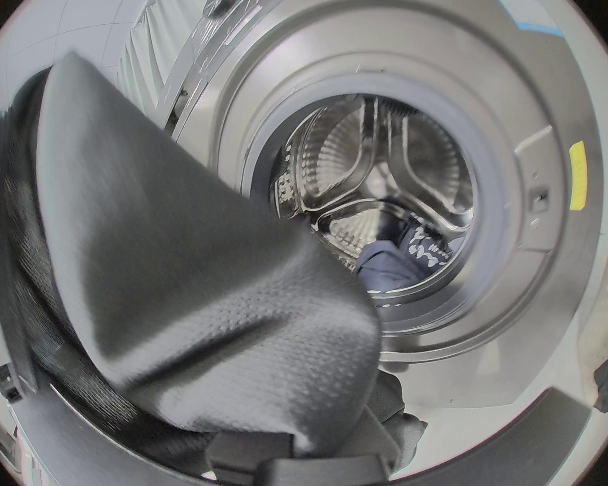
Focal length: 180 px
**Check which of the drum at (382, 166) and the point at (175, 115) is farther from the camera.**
The drum at (382, 166)

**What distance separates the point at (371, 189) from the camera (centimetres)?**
About 43.4 centimetres

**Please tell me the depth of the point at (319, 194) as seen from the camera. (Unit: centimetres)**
About 52.6 centimetres

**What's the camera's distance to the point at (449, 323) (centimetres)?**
About 17.6 centimetres

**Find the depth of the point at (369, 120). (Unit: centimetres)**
About 35.6 centimetres

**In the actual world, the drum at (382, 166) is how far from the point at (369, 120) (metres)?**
About 0.112 metres

